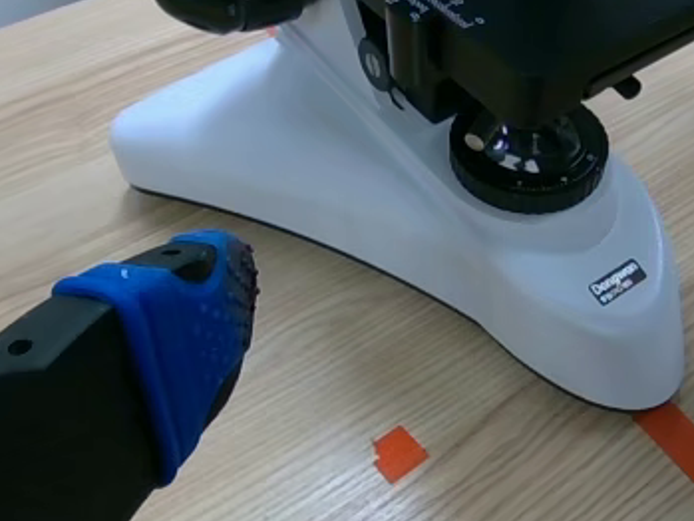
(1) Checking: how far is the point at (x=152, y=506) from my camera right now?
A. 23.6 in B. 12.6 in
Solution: B
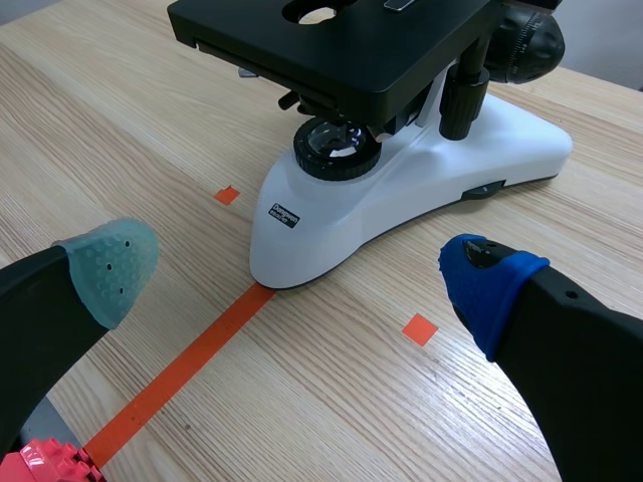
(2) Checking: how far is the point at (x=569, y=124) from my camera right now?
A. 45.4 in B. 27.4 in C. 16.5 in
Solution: C
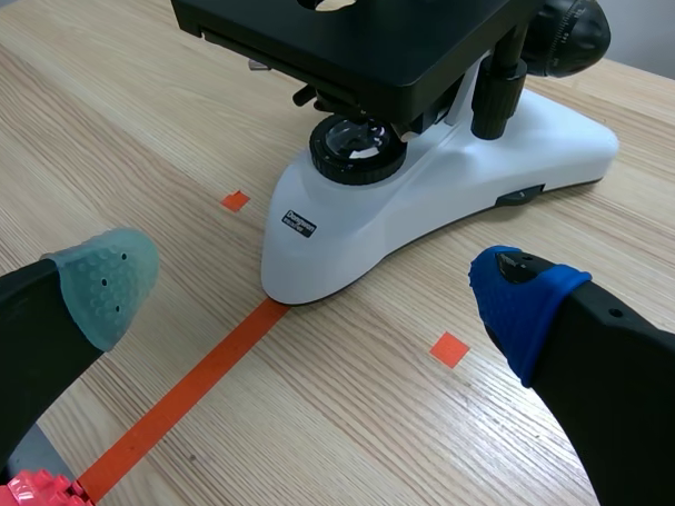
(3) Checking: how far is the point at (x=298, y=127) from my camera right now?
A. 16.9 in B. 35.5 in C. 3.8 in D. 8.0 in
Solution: A
